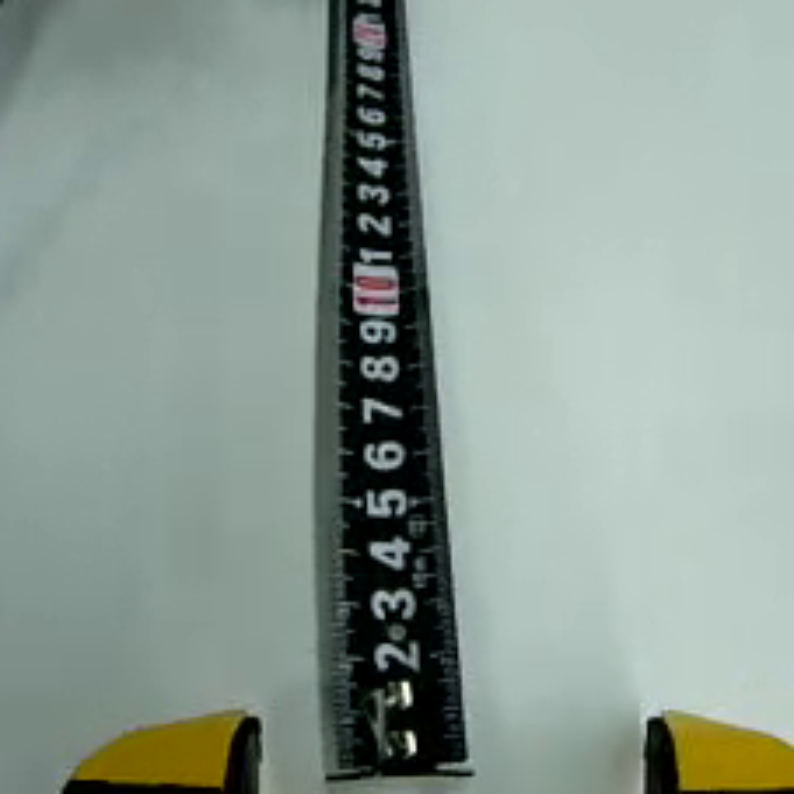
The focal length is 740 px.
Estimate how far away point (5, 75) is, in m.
0.223
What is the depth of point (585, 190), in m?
0.189
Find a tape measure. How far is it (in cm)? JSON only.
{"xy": [393, 715], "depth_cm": 12.5}
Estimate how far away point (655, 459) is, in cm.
15.6
